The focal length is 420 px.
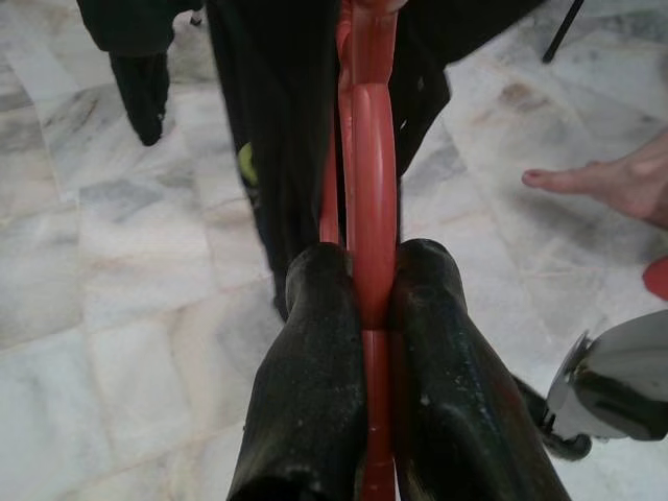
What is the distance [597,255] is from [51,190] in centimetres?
121.0

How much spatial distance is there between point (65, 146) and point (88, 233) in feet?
0.882

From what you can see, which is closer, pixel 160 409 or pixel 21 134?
pixel 160 409

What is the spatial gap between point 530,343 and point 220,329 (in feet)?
1.947

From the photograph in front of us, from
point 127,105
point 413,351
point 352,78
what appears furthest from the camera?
point 127,105

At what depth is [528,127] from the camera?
997 mm

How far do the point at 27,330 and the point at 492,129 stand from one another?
1.092 m

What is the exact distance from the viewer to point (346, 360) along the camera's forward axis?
0.203 ft

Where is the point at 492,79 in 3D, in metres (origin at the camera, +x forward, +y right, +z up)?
(1.061, 0.394, 0.438)

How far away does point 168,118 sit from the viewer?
3.430 feet

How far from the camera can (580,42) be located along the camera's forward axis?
3.624 ft

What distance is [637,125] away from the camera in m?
0.990

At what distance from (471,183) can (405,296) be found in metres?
0.928

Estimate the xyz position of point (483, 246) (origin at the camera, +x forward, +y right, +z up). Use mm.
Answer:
(879, 308, 13)

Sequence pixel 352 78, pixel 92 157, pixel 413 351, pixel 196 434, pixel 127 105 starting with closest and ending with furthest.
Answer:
pixel 413 351
pixel 352 78
pixel 196 434
pixel 127 105
pixel 92 157

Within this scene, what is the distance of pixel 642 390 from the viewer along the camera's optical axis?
35.5 cm

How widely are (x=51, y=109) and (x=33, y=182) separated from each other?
227 millimetres

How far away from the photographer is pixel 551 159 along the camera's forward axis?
0.959 meters

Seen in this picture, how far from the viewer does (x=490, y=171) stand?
3.120 ft

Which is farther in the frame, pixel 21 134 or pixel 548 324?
pixel 21 134

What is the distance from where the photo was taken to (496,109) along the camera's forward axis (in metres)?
1.022

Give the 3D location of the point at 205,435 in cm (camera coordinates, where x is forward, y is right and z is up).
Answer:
(74.4, -23.1, -32.3)

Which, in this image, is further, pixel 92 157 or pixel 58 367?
pixel 92 157
